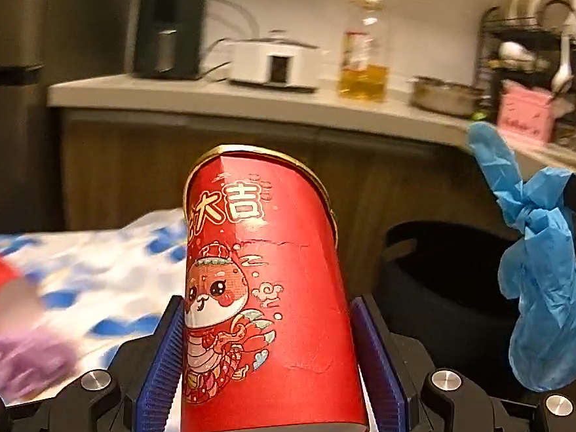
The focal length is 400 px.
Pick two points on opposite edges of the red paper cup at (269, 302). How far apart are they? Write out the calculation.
True span ~ 4.5 cm
Endpoints: (185, 302), (346, 303)
Span in the image = sqrt((346 - 185)**2 + (303 - 302)**2) = 161 px
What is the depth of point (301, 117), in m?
0.87
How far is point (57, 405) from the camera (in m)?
0.06
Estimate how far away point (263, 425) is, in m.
0.08
